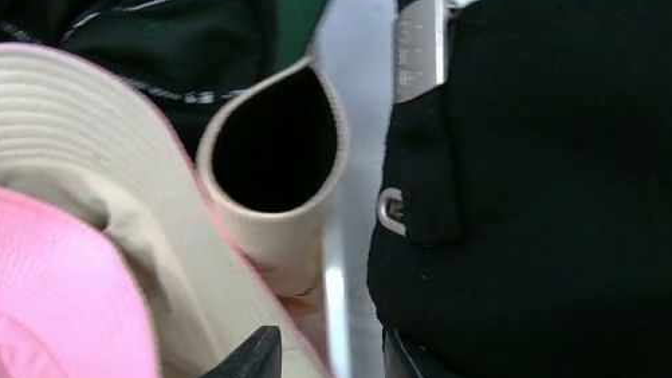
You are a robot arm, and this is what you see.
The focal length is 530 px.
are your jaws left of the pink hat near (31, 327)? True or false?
False.

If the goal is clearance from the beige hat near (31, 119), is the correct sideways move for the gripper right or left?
right

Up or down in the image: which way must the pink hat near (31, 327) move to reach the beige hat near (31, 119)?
up

